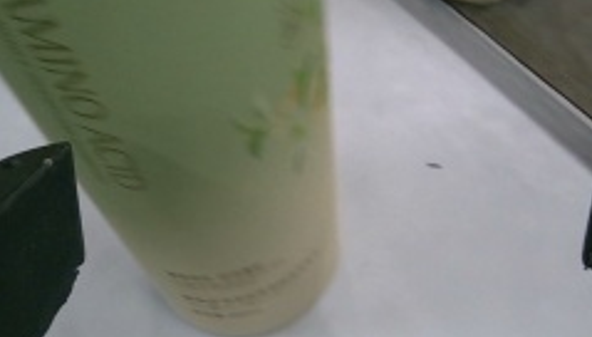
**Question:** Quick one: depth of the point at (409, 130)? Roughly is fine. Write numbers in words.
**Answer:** twenty-six centimetres

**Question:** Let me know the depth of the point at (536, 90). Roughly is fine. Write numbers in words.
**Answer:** twenty-seven centimetres

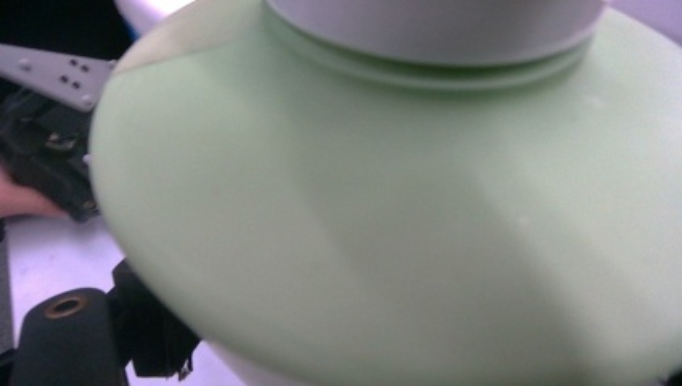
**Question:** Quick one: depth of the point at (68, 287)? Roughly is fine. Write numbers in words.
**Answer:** twenty-eight centimetres

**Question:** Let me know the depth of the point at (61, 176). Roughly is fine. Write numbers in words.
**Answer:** twenty-six centimetres

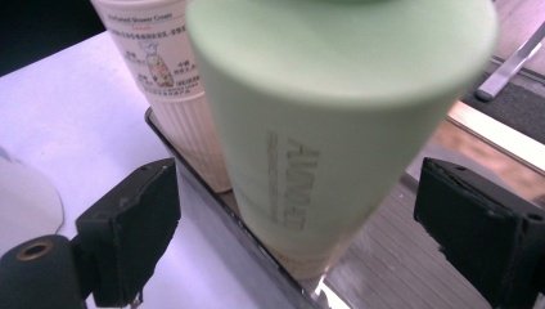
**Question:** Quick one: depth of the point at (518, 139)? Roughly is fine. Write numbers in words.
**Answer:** twenty-nine centimetres

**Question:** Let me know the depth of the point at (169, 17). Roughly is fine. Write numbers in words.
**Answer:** eleven centimetres

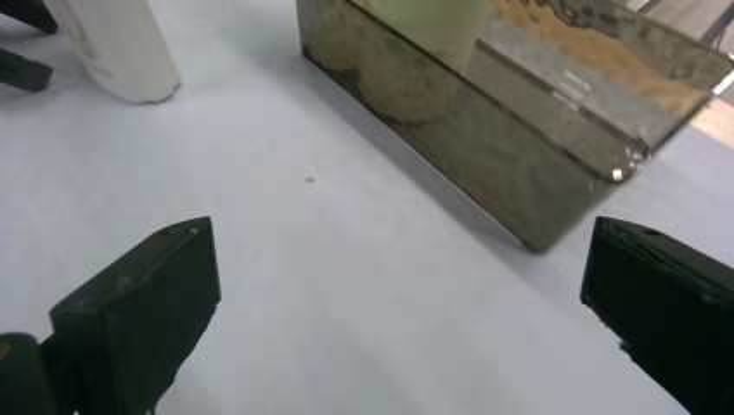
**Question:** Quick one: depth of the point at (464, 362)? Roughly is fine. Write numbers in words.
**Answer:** nineteen centimetres

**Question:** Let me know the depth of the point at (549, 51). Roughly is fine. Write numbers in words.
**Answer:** thirty-one centimetres

